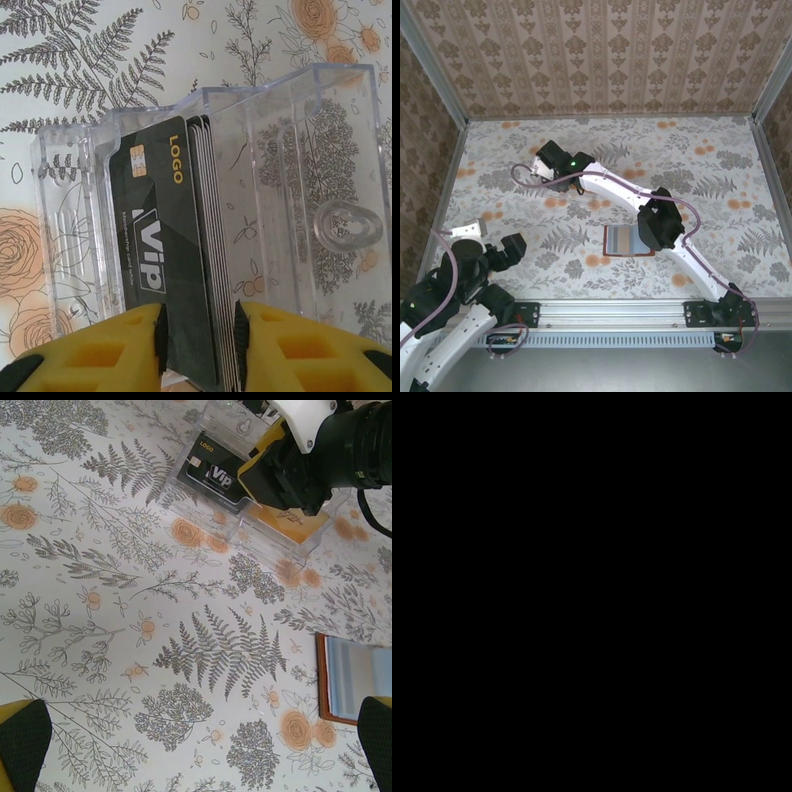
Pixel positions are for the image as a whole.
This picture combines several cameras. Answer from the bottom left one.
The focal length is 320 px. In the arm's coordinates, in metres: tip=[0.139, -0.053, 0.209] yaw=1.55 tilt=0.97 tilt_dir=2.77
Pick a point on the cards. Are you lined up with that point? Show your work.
Cards: pixel (215, 473)
Where the gripper would land if lowered vertically: (94, 732)
Offset right in the picture ~ 0.091 m
Offset up in the picture ~ 0.270 m
Picture right, in the arm's axes = (cos(yaw), sin(yaw)) = (cos(1.55), sin(1.55)) = (0.021, 1.000)
Picture up, in the arm's axes = (-sin(yaw), cos(yaw)) = (-1.000, 0.021)
Move = offset right * picture right + offset up * picture up = 0.091 * (0.021, 1.000) + 0.270 * (-1.000, 0.021) = (-0.268, 0.097) m
Goal = tip + move = (0.139, -0.053) + (-0.268, 0.097) = (-0.129, 0.044) m
Length of the move = sqrt((-0.268)**2 + 0.097**2) = 0.285 m
Lined up (within 0.02 m)? 0.285 >= 0.02, so no
